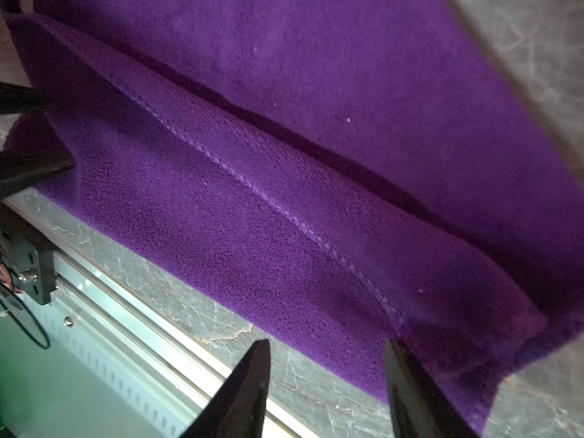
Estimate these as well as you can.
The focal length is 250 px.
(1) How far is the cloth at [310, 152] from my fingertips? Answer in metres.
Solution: approximately 0.08 m
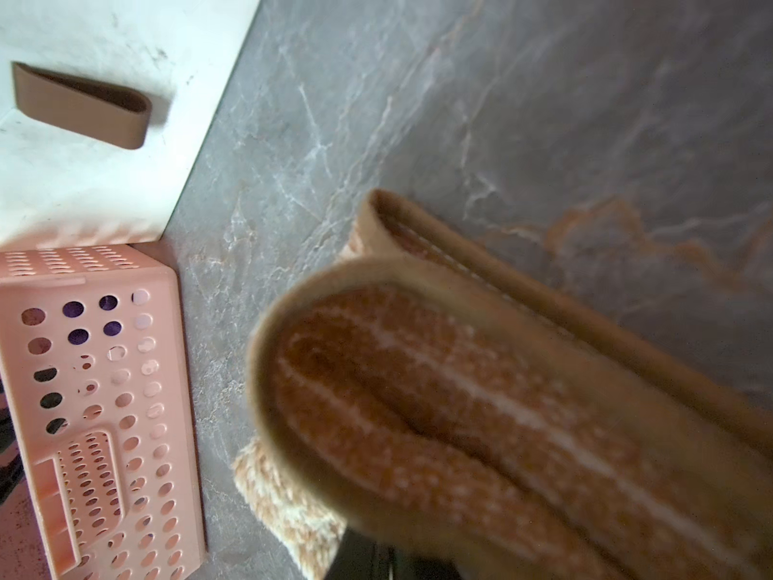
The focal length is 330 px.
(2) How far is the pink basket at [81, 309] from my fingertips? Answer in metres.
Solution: approximately 0.20 m
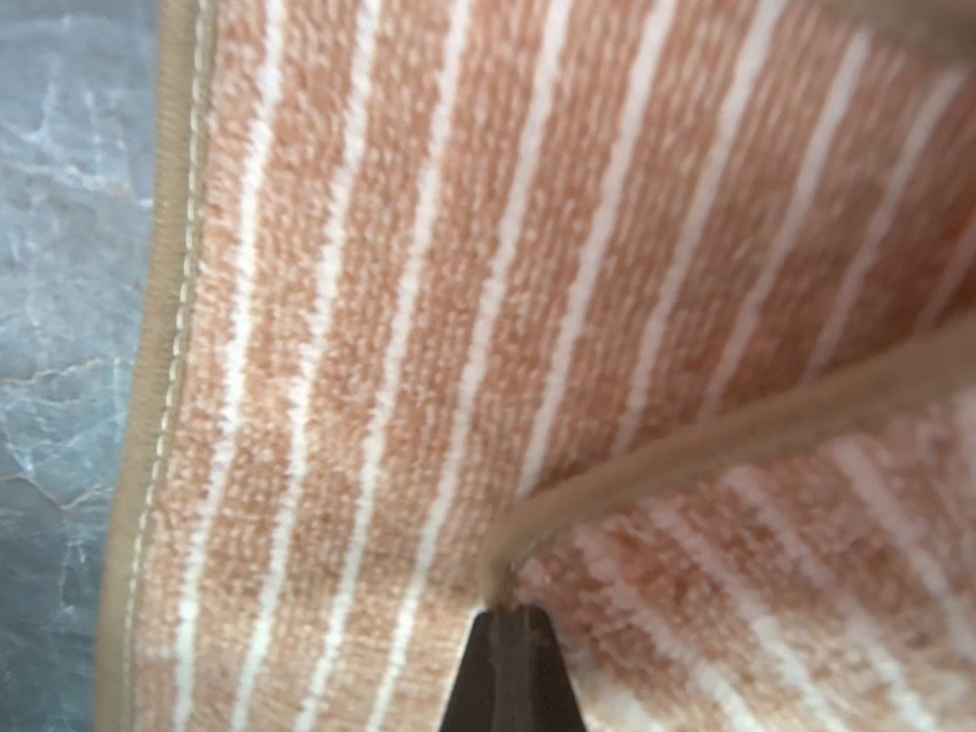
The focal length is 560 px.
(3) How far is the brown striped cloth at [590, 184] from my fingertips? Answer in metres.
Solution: approximately 0.07 m
